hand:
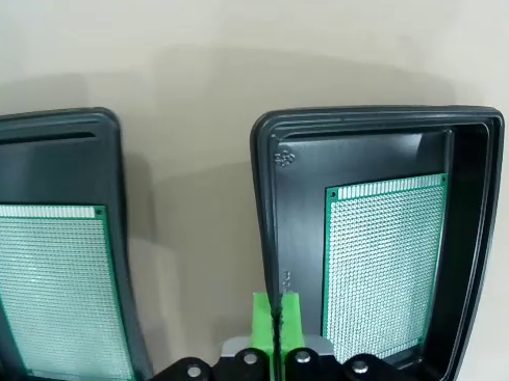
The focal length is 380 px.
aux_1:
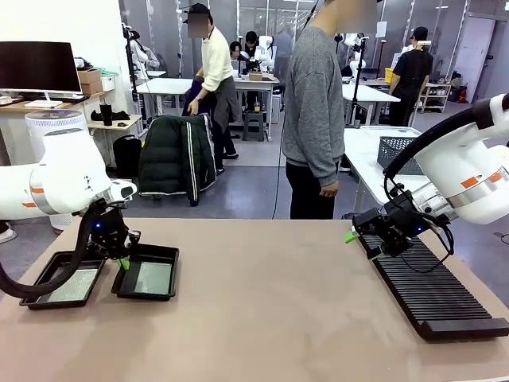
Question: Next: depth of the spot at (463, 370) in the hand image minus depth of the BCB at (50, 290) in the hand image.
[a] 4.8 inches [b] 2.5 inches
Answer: [b] 2.5 inches

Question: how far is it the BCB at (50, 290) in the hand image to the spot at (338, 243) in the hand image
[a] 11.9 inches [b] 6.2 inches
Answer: [b] 6.2 inches

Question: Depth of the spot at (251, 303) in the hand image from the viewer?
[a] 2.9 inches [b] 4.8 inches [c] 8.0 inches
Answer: [c] 8.0 inches

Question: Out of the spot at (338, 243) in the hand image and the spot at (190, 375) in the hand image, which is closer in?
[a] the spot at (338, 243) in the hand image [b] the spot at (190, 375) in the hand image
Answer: [b] the spot at (190, 375) in the hand image

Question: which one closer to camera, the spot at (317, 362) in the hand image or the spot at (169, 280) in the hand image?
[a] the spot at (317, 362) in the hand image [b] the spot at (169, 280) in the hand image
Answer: [a] the spot at (317, 362) in the hand image

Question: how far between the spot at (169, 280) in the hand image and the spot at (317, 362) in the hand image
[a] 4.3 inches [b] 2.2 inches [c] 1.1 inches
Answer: [a] 4.3 inches

